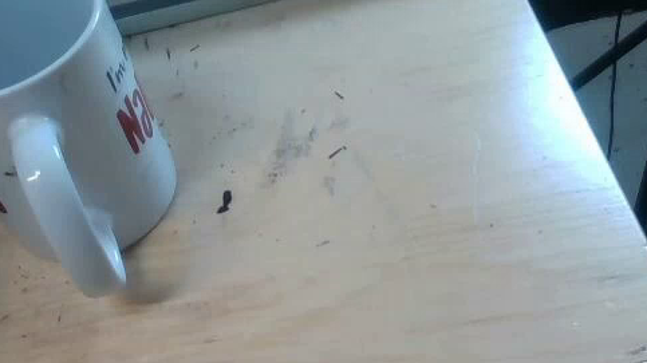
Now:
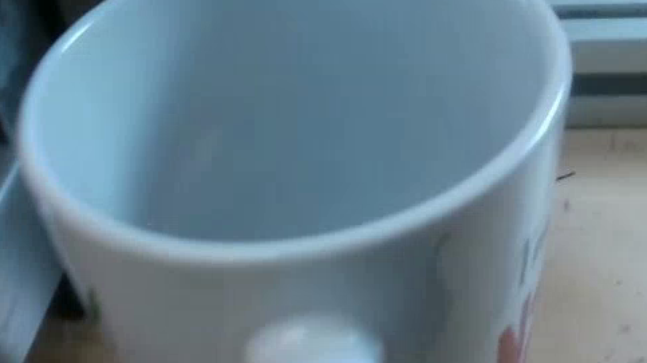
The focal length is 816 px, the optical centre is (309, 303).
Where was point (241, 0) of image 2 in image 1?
out of view
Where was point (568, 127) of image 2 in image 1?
[195, 18]
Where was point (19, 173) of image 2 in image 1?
out of view
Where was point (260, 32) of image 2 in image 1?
out of view
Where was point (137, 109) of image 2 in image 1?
out of view
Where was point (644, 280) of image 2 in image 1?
[236, 91]
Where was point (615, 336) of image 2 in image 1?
[222, 122]
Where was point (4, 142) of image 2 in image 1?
out of view
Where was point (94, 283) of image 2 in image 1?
out of view
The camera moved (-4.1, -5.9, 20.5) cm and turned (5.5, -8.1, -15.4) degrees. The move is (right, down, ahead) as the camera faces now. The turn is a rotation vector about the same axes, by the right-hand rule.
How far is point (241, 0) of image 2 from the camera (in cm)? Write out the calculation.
In image 1: out of view, so can't triangulate
Depth ~ 15.4 cm
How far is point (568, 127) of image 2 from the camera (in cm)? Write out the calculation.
In image 1: (195, 18)
Lens distortion: small
With the camera's turn undone = (195, 18) rotated by (-5.5, 8.1, 15.4) degrees = (378, 99)
Shift in x = 378 - 568 = -190 px
Pixels from centre = 378 - 309 = 69 px
Depth = (focal length * move right - pixels from centre * move ahead) / shift = (816 * (-4.1) - 69 * 20.5) / (-190) = (-3345.6 - 1414.5) / (-190) = -4760.1 / (-190) = 25.1 cm
